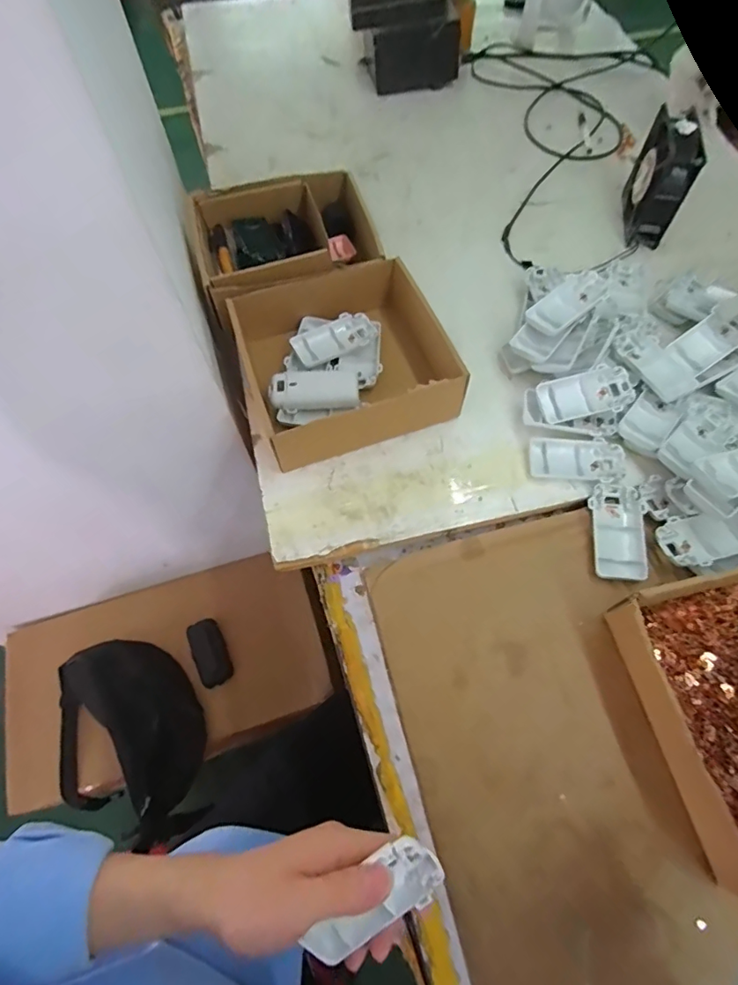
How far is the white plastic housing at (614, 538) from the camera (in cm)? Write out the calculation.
Opposite edges: (613, 483), (623, 581)
Actual span ≈ 9.6 cm
Apparent span = √((623 − 613)² + (581 − 483)²) = 99 px
Focal length ≈ 500 px
Distance = focal length × actual span / apparent span = 500 × 9.6 / 99 = 48.5 cm
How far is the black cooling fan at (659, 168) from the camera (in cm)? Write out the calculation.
Opposite edges: (692, 115), (631, 246)
Actual span ≈ 18.7 cm
Apparent span = √((692 − 631)² + (246 − 115)²) = 145 px
Distance = focal length × actual span / apparent span = 500 × 18.7 / 145 = 64.5 cm
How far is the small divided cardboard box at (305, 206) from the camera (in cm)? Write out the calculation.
Opposite edges: (190, 249), (370, 217)
Actual span ≈ 22.9 cm
Apparent span = √((370 − 190)² + (249 − 217)²) = 183 px
Distance = focal length × actual span / apparent span = 500 × 22.9 / 183 = 62.6 cm
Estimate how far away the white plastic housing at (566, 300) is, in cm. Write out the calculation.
Opposite edges: (535, 329), (599, 274)
Actual span ≈ 9.4 cm
Apparent span = √((599 − 535)² + (329 − 274)²) = 84 px
Distance = focal length × actual span / apparent span = 500 × 9.4 / 84 = 56.0 cm
